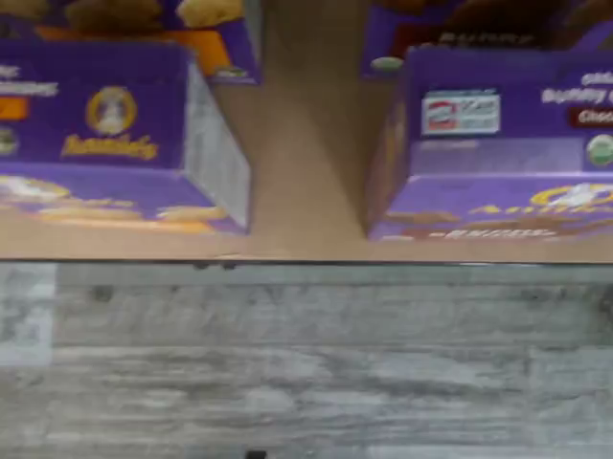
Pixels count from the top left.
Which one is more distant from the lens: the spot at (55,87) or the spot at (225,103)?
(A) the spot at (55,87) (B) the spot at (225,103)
(B)
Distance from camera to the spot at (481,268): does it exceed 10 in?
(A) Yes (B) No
(A)
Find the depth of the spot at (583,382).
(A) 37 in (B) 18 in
(B)
